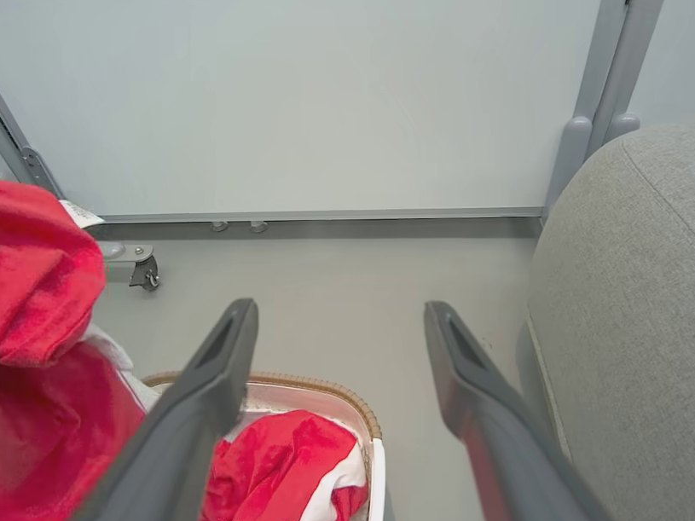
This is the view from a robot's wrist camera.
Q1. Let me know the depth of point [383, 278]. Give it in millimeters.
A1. 747

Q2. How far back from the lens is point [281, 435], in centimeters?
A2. 39.4

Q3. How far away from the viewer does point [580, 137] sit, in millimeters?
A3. 645

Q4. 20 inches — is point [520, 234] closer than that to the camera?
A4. Nope.

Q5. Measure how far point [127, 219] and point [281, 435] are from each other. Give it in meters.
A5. 0.652

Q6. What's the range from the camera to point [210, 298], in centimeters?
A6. 74.6

